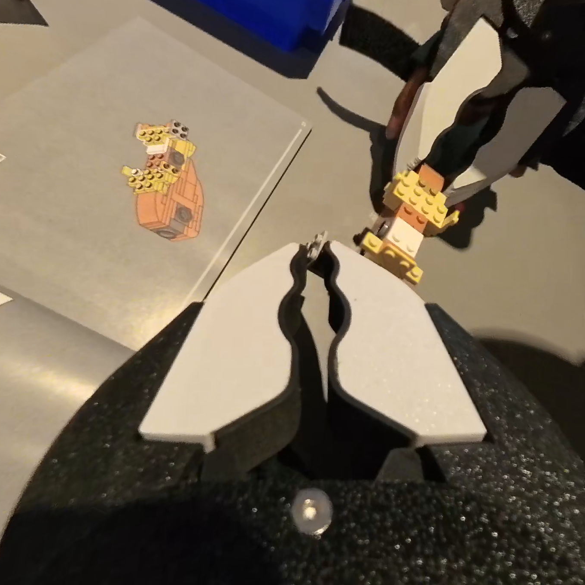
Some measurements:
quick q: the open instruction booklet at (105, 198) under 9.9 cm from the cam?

no

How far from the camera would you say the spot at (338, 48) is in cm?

roughly 27.8 cm

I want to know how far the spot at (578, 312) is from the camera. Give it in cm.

roughly 24.6 cm

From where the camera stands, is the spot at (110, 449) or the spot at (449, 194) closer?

the spot at (110, 449)

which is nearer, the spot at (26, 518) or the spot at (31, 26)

the spot at (26, 518)

